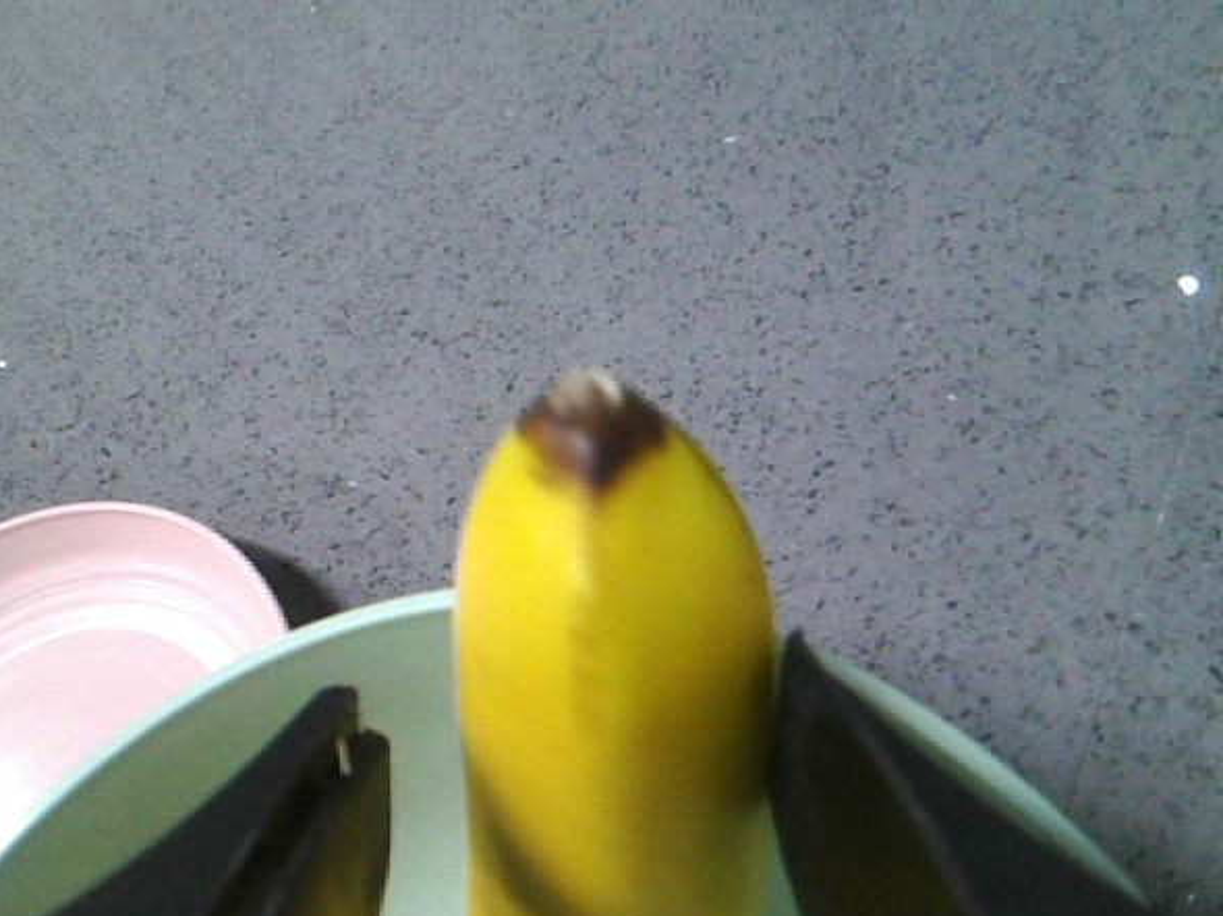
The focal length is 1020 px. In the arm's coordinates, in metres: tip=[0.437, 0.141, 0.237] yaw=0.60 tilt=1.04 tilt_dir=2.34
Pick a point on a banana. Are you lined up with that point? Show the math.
Banana: pixel (612, 687)
Going straight down, the gripper lands at: (579, 753)
Gap right in the picture ≈ 0.008 m
Gap up in the picture ≈ 0.002 m
Picture right, in the arm's axes = (cos(yaw), sin(yaw)) = (cos(0.60), sin(0.60)) = (0.825, 0.565)
Picture up, in the arm's axes = (-sin(yaw), cos(yaw)) = (-0.565, 0.825)
Move = gap right × picture right + gap up × picture up = 0.008 × (0.825, 0.565) + 0.002 × (-0.565, 0.825) = (0.005, 0.006) m
New position = tip + move = (0.437, 0.141) + (0.005, 0.006) = (0.442, 0.147) m
Length of the move = √(0.005² + 0.006²) = 0.008 m
Lined up (within 0.02 m)? 0.008 < 0.02, so yes
